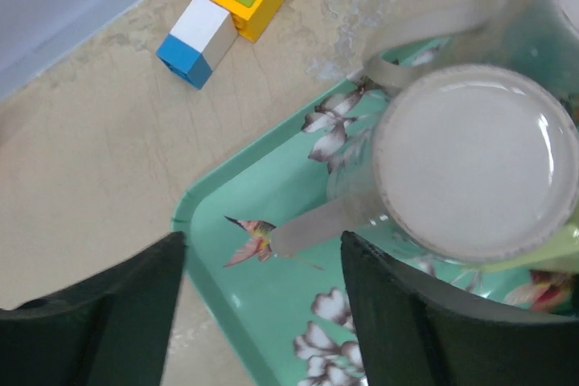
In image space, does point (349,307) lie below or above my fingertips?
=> below
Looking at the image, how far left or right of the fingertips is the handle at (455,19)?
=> right 9.9 centimeters
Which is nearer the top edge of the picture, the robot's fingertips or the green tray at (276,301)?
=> the robot's fingertips
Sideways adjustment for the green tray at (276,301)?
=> right 1.1 centimeters
